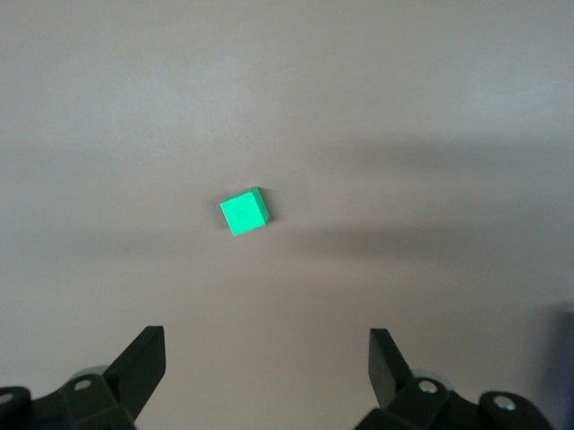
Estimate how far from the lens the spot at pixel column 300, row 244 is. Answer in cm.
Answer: Approximately 36.2 cm
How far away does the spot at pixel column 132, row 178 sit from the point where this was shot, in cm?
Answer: Approximately 35.7 cm
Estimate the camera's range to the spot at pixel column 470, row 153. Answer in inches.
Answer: Approximately 12.9 in
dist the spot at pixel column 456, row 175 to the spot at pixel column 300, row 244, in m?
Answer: Approximately 0.167 m
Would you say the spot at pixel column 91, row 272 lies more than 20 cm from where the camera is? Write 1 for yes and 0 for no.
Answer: 1
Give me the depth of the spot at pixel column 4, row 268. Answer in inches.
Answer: Approximately 15.5 in
